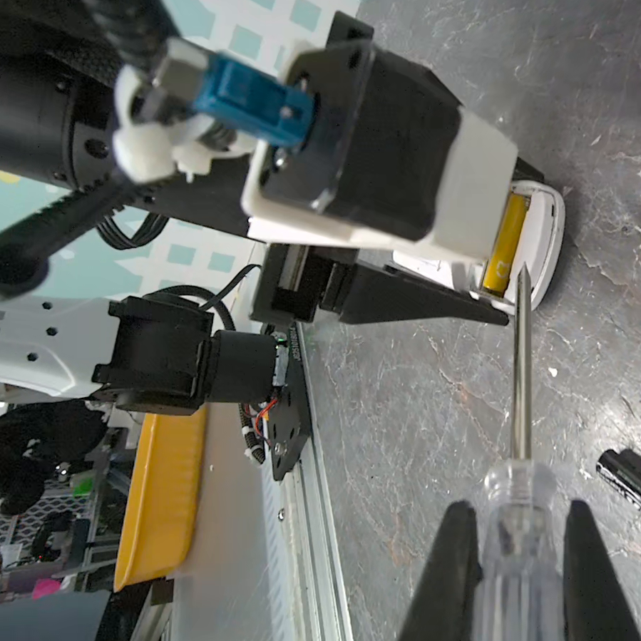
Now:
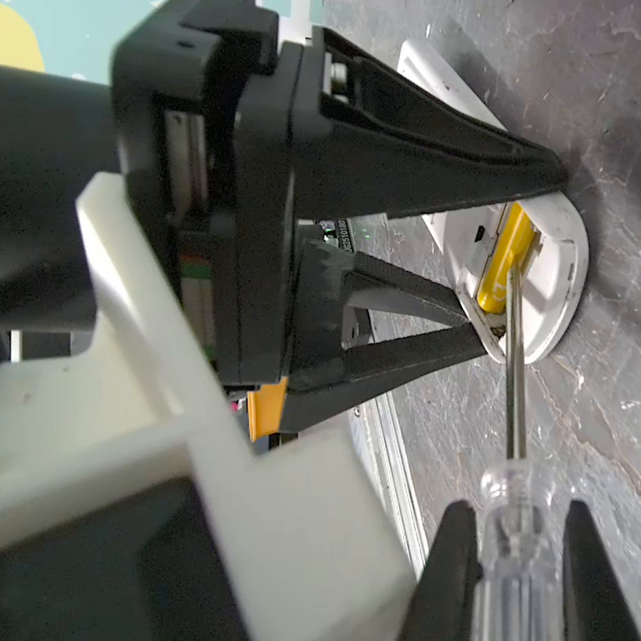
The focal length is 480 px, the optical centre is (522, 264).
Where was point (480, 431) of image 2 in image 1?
[422, 484]
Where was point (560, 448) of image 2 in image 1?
[489, 469]
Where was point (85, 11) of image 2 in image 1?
hidden
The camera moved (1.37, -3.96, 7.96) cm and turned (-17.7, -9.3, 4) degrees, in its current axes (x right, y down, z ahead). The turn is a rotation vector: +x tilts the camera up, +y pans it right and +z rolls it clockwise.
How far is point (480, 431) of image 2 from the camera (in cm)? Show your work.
In image 1: (422, 484)
Lens distortion: small, but non-square pixels can throw off triangulation
Depth: about 21.1 cm
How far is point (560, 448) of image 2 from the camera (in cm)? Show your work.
In image 1: (489, 469)
Lens distortion: small, but non-square pixels can throw off triangulation
Depth: about 15.8 cm
